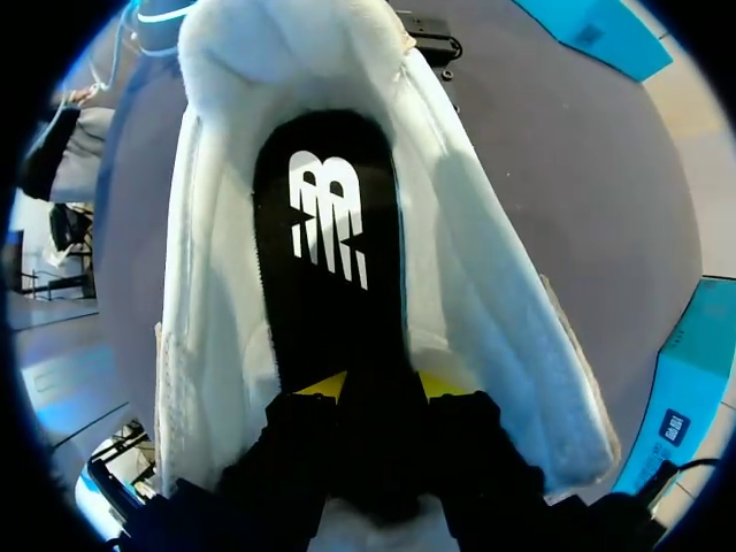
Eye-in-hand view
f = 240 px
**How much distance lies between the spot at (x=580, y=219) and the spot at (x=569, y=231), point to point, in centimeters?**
1.8 centimeters

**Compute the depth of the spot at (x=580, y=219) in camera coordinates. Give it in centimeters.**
13.1 centimeters

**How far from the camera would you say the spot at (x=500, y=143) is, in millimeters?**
127 millimeters

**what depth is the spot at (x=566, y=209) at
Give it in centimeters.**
13.0 centimeters

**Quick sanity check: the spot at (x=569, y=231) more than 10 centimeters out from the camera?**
yes

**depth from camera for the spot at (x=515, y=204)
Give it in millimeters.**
130 millimeters

